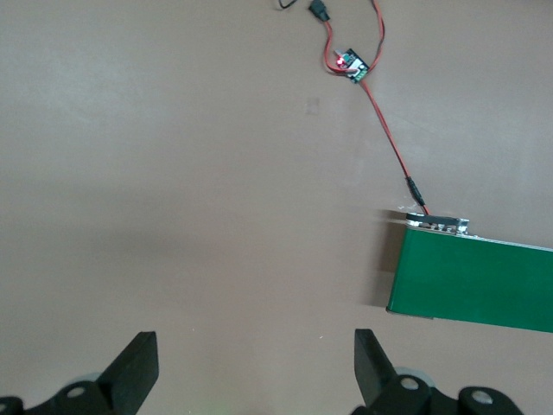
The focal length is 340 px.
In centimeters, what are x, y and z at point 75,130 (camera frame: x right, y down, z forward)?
(-35.5, -14.0, 57.9)

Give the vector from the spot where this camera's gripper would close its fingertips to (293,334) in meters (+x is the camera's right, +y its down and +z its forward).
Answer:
(0.038, 0.179, 0.494)

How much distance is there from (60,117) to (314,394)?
2.338ft

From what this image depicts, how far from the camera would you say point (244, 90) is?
57.6cm

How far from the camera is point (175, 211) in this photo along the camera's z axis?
609 mm

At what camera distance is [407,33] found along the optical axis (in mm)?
567

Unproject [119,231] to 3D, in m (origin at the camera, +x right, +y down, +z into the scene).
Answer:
(-0.293, 0.037, 0.612)

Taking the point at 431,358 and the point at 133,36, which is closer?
the point at 133,36

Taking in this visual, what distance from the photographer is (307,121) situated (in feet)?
1.93

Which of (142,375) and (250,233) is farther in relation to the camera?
(250,233)

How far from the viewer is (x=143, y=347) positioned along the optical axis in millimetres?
136

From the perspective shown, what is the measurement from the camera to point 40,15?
0.55m

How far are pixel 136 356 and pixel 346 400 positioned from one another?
2.235ft

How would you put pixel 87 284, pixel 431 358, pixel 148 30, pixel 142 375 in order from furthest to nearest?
pixel 431 358
pixel 87 284
pixel 148 30
pixel 142 375

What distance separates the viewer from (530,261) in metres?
0.57

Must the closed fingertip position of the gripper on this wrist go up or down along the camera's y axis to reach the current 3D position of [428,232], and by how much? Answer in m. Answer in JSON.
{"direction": "up", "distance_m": 0.028}

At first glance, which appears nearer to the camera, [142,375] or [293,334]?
[142,375]

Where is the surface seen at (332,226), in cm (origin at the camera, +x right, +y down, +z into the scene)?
(9.8, 2.9, 62.2)

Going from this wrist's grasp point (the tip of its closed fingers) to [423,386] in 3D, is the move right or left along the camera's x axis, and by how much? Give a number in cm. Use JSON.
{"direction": "right", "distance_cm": 5.5}

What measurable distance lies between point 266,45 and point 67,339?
26.07 inches

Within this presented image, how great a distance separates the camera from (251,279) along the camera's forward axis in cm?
63.5

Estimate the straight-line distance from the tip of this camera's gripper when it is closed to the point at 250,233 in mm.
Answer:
459

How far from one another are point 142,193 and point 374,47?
481mm

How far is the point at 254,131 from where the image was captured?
58.9 cm

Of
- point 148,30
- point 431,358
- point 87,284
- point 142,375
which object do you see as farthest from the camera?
point 431,358

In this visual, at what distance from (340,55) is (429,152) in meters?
0.23

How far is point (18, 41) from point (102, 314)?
49.5 cm
